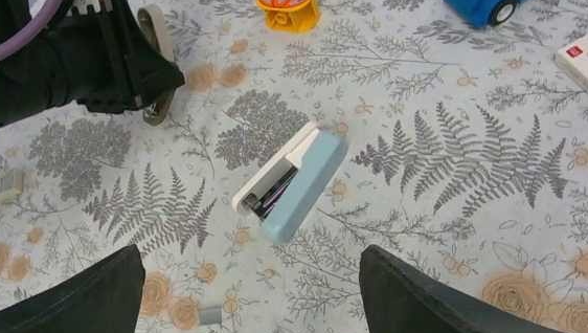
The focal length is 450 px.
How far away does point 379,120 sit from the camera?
16.19 inches

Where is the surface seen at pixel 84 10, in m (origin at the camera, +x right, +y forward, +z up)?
(-0.170, 0.360, 0.126)

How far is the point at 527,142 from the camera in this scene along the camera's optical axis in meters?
0.366

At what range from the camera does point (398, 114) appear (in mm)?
409

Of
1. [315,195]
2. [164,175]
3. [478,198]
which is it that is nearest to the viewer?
[478,198]

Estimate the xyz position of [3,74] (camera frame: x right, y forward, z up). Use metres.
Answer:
(-0.199, 0.297, 0.063)

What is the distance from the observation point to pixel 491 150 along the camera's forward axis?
0.371 meters

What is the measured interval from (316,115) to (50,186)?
1.025 feet

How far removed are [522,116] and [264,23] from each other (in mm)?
277

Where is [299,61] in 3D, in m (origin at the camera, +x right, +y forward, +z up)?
(0.005, 0.469, 0.106)

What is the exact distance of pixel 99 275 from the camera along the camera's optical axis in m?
0.106

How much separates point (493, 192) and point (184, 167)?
278 millimetres

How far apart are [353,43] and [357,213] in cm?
17.9

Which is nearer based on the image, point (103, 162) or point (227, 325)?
point (227, 325)

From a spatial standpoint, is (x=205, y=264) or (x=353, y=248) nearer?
(x=353, y=248)

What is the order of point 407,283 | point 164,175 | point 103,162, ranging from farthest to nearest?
point 103,162 > point 164,175 > point 407,283

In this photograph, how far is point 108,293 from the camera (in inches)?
4.28

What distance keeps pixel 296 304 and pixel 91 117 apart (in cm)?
33.9

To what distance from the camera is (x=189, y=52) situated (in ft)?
1.718

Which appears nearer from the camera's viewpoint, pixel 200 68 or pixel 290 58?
pixel 290 58

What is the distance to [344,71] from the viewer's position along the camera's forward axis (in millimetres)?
447

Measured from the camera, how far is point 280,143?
43.0cm

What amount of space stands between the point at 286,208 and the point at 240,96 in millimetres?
156
